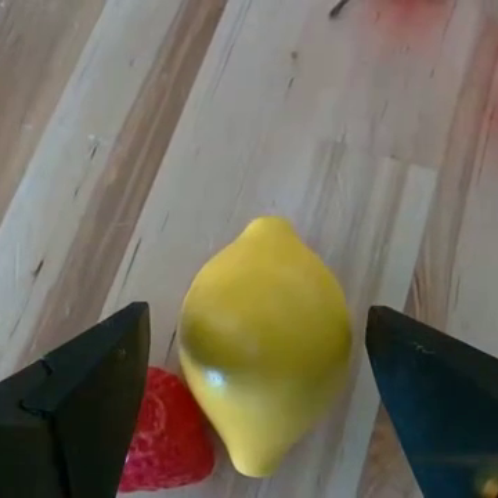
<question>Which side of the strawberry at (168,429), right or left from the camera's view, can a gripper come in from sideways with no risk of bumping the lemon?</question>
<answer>left</answer>
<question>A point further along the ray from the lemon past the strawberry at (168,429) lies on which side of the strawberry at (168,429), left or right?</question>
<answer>left</answer>
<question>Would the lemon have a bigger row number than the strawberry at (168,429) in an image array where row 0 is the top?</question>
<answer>no</answer>
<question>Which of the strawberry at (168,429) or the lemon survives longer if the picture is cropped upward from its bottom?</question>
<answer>the lemon</answer>
